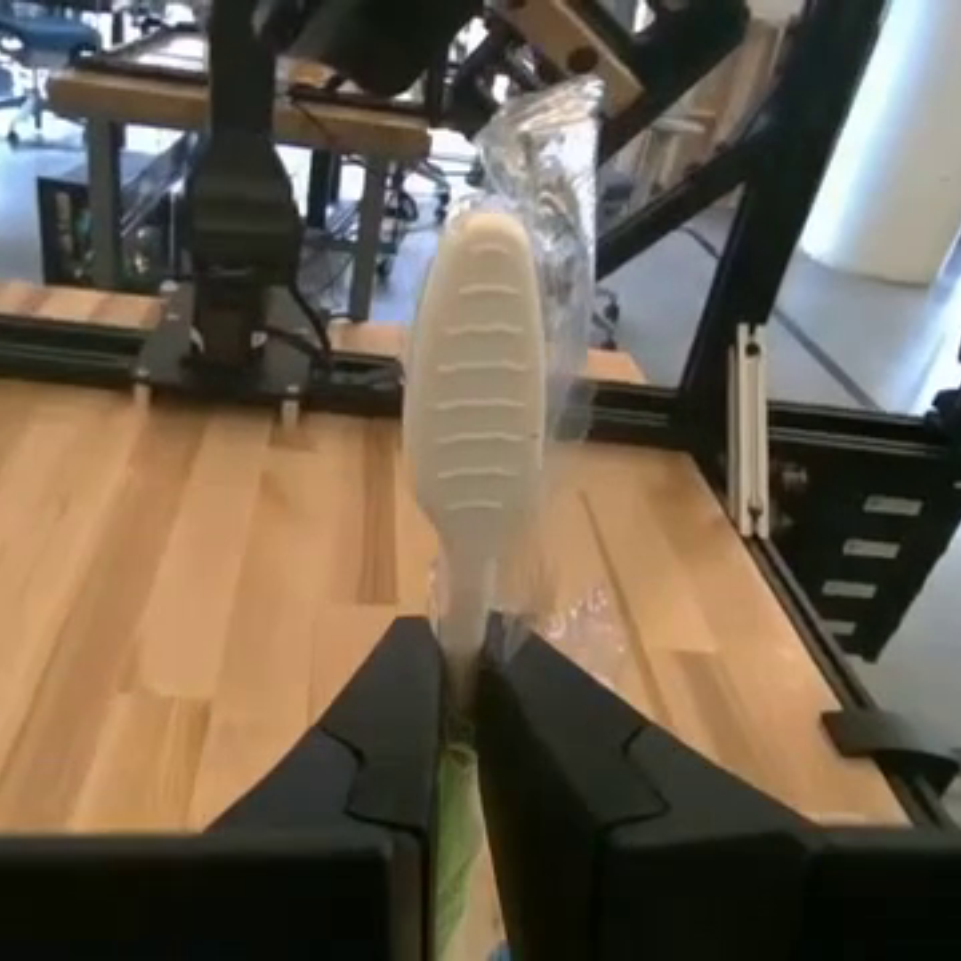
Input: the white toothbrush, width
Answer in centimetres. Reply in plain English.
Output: The white toothbrush: about 1.2 cm.
